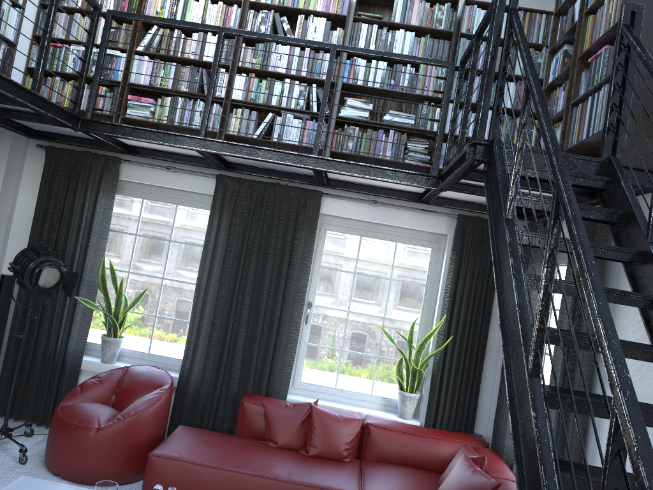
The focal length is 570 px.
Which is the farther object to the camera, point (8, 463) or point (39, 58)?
point (8, 463)

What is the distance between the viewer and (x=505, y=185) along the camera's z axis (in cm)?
244

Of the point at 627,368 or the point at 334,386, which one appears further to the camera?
the point at 334,386

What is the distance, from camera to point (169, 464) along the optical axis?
12.3 ft

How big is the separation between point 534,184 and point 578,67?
0.77m

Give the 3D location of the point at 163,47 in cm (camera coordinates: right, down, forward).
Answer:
(-139, -149, 483)

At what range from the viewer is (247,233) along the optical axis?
4.81 m

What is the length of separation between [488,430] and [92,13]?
14.8 feet

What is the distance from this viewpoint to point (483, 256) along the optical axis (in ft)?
15.5

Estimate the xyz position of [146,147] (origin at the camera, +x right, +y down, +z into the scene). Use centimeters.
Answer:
(-156, -65, 491)

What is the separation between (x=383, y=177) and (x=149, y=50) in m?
2.38

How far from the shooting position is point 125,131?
13.5 ft

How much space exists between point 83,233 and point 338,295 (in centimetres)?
228

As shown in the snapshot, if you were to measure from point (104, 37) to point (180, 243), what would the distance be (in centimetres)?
184

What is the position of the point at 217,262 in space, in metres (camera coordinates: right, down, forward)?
(-0.93, 0.34, 4.82)

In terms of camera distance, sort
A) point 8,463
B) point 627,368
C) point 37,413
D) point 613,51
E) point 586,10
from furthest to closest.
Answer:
point 37,413 > point 8,463 > point 586,10 > point 613,51 > point 627,368

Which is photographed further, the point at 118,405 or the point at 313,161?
the point at 118,405

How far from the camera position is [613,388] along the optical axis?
3.84ft

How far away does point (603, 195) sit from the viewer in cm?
276

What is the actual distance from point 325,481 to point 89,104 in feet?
10.3

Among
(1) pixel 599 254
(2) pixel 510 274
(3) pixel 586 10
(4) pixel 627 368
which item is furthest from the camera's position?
(3) pixel 586 10

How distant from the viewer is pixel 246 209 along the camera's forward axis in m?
4.87

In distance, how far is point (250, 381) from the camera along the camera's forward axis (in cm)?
471
